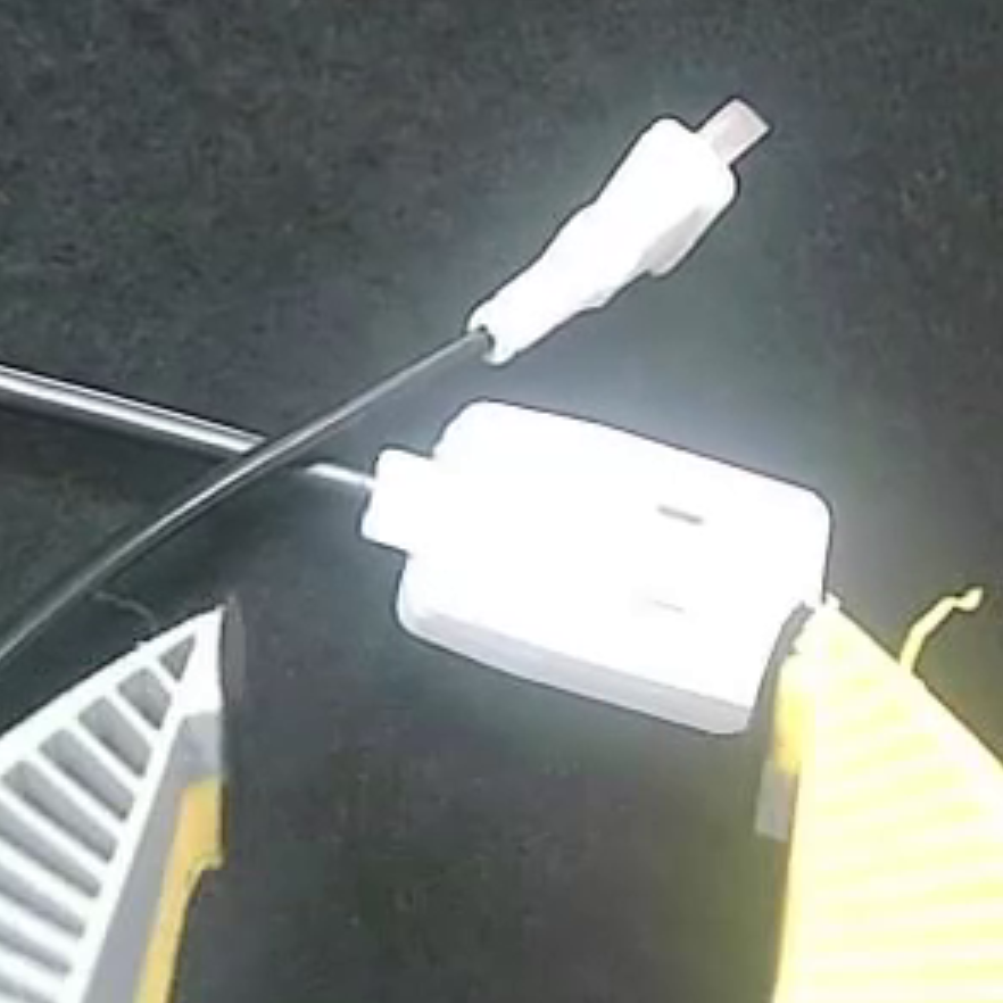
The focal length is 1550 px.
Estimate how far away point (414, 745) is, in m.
0.190
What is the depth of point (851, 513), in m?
0.221
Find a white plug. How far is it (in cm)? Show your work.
Location: (612, 564)
Opposite edges: (553, 682), (628, 434)
Size in pixels = sqrt((628 - 553)^2 + (682 - 434)^2) = 259 px
Real size: about 3.1 cm
Depth = focal length * real size / size in pixels = 1550 * 3.1 / 259 = 18.6 cm
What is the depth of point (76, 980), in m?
0.090
